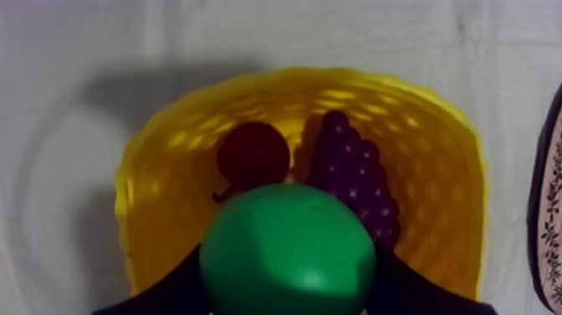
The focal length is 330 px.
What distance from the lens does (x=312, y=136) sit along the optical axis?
9.27 inches

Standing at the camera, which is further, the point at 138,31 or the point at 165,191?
the point at 138,31

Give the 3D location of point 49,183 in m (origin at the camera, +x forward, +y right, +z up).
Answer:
(0.272, -0.239, -0.023)

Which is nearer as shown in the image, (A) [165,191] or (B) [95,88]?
(A) [165,191]

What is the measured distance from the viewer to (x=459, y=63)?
0.250 metres

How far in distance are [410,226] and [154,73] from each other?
0.240 m

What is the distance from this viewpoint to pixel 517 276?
0.268m

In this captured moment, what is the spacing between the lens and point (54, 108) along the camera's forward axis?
264 millimetres

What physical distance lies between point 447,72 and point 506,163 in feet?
0.351

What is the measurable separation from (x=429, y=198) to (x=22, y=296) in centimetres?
46.2

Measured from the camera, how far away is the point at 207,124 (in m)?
0.200

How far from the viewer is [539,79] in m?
0.246

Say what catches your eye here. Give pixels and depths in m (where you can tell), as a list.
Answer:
- yellow basket (456, 177)
- grapes (355, 180): 0.217 m

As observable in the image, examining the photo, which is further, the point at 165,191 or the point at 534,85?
the point at 534,85

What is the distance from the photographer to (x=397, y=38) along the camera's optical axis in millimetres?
248

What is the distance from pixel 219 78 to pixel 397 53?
151 millimetres

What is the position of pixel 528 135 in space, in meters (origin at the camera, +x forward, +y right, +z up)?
(0.251, 0.247, 0.025)

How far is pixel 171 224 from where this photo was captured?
0.206 meters
